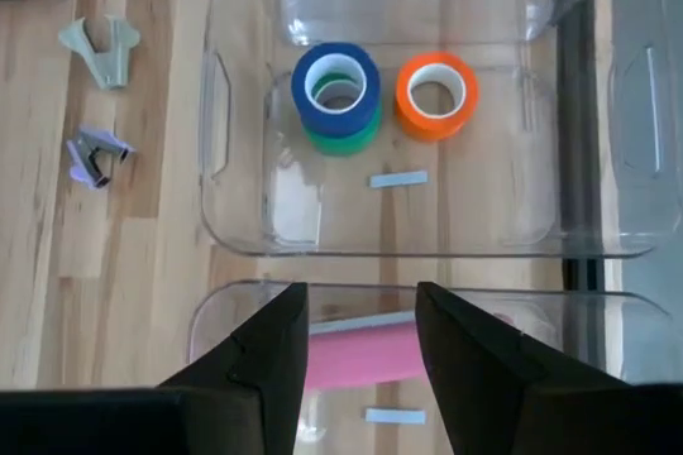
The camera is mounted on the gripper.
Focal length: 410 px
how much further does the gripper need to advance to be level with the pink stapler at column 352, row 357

107 mm.

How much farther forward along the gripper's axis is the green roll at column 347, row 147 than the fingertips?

221 mm.

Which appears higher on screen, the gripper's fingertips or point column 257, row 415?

The gripper's fingertips.

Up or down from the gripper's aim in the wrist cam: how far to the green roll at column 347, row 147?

Up 3 mm.

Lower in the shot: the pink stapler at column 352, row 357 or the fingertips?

The pink stapler at column 352, row 357.

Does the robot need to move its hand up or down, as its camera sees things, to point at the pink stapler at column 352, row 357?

Down.

